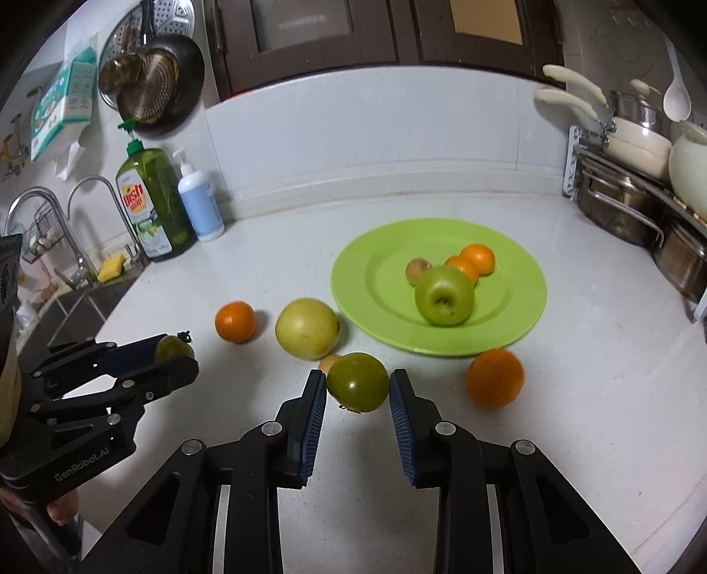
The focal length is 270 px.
**How far from the camera would you say the surface at (460, 99) is (centimetres)? Round it.**
roughly 36 cm

**How far into the scene is the surface at (275, 383), counting from the camera (centimetres)? Round it.**
roughly 21 cm

**Depth-wise, the surface at (543, 161) or the surface at (580, 276): which comes first?**
the surface at (580, 276)

**The surface at (511, 129) — depth (centimetres)? Round it.**
roughly 38 cm

**Quick one: depth of the surface at (237, 161) (centimetres)? Round it.**
roughly 44 cm

**What depth would a depth sensor at the camera report for the surface at (539, 168) (centimetres)? Round it.**
roughly 42 cm

